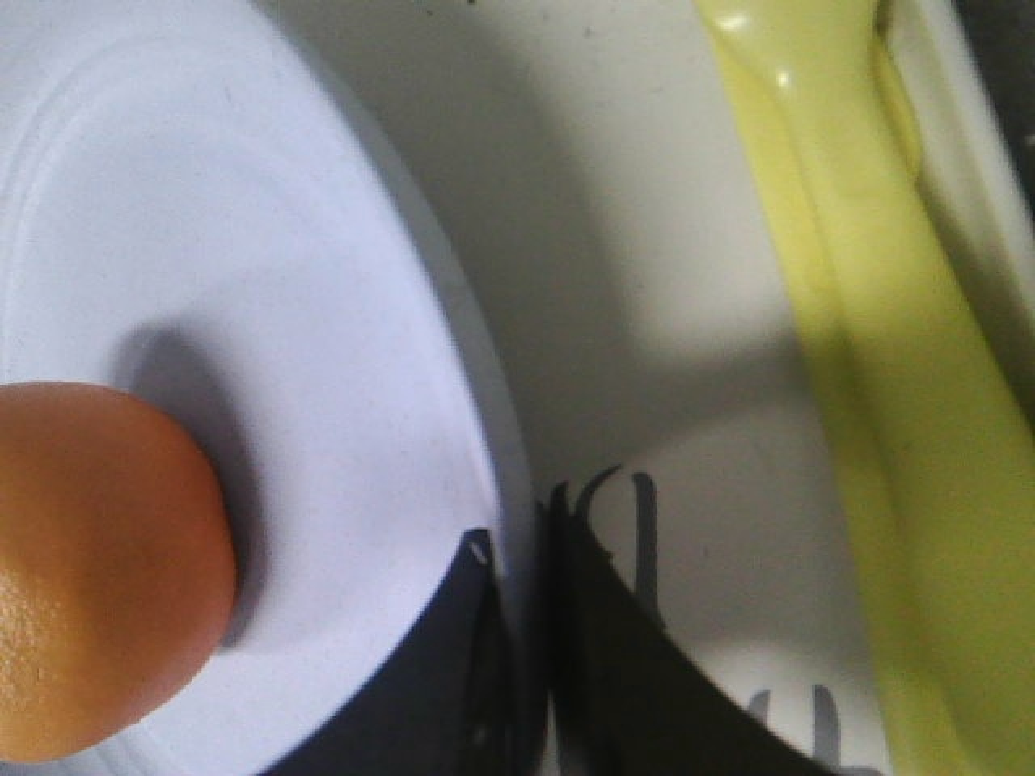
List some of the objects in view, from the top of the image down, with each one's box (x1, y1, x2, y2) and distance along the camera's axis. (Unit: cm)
1. yellow plastic utensil: [697, 0, 1035, 776]; 9.9 cm
2. orange fruit: [0, 383, 236, 761]; 13.9 cm

